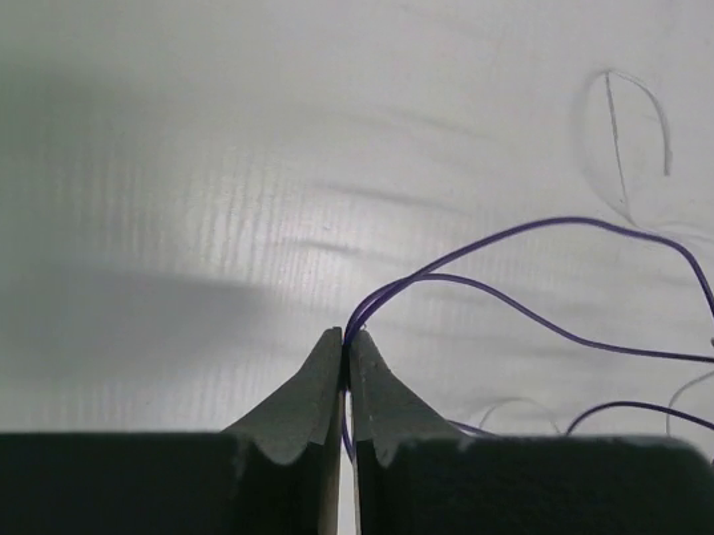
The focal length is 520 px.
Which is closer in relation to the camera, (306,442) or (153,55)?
(306,442)

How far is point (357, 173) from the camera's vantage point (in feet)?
0.655

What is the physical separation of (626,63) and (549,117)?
5.5cm

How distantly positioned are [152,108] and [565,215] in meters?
0.181

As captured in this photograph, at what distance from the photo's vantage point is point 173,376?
0.181 meters

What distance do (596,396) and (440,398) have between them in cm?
9.2

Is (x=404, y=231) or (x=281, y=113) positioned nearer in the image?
(x=281, y=113)

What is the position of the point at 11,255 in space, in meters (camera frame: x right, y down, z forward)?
(-0.108, -0.004, 0.157)

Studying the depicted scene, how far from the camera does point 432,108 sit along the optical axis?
210 mm

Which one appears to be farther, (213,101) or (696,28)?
(696,28)

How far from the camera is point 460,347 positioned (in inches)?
8.93

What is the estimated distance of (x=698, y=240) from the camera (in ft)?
0.917

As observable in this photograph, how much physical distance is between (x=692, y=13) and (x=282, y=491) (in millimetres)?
320

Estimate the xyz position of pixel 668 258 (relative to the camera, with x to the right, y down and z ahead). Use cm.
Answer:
(16.1, -0.5, 27.2)

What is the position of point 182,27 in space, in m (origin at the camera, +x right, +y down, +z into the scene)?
(-0.058, -0.079, 0.170)

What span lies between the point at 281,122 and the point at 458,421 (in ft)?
0.484

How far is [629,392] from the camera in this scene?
271 millimetres

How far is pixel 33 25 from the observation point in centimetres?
15.4

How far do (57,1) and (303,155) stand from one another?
0.088m

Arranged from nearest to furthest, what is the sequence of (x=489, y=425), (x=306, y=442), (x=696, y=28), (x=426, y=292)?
1. (x=306, y=442)
2. (x=426, y=292)
3. (x=489, y=425)
4. (x=696, y=28)

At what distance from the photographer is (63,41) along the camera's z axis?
0.515ft

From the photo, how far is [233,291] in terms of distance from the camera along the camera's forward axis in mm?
186

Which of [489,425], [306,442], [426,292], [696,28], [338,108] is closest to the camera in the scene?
[306,442]
